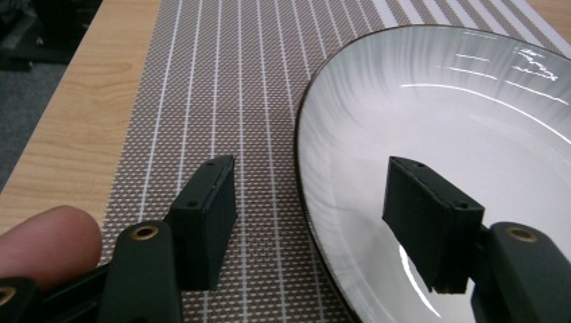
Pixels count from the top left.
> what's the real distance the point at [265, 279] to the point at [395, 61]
Approx. 12.1 centimetres.
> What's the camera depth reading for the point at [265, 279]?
Approx. 10.2 centimetres.
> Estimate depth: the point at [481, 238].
Approx. 6.4 centimetres.
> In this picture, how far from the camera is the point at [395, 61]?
Approx. 14.9 centimetres.
